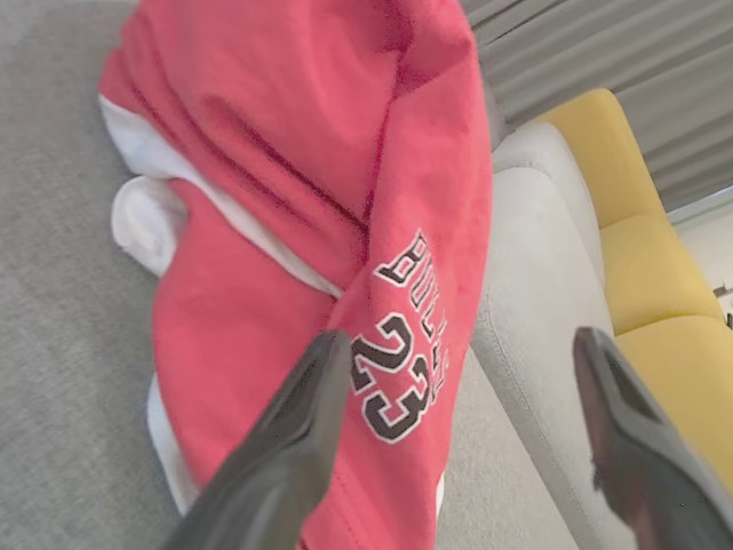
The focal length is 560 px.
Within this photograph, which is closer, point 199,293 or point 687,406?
point 199,293

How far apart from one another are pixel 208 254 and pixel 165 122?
4.3 centimetres

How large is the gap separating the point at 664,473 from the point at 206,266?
13.9 centimetres

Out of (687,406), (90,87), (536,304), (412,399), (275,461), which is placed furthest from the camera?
(687,406)

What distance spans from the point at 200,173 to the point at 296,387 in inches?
4.22

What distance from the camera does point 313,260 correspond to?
0.589 feet

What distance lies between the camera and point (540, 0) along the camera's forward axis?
3200 mm

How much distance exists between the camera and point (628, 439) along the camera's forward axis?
0.073m

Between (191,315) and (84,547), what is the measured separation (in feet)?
0.216

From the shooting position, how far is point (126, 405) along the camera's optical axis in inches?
6.96

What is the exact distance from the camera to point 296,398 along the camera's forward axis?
0.089 meters

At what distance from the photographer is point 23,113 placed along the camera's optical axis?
0.644 feet

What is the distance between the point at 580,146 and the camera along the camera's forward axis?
8.919ft

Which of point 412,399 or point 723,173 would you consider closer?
point 412,399

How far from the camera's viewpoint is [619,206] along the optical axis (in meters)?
2.621

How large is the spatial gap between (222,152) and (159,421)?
7.9 cm

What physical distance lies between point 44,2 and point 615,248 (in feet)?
7.688

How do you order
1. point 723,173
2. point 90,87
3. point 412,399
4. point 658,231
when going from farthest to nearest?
point 723,173, point 658,231, point 90,87, point 412,399

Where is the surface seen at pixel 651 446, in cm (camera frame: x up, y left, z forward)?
(-2.3, -3.9, 7.0)

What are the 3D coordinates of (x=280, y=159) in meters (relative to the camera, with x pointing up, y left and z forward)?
(0.034, 0.025, 0.176)

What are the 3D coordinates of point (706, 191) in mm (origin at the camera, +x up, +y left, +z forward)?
(531, -2107, 3221)

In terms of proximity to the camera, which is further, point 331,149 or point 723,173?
point 723,173

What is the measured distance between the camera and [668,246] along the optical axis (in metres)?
2.043
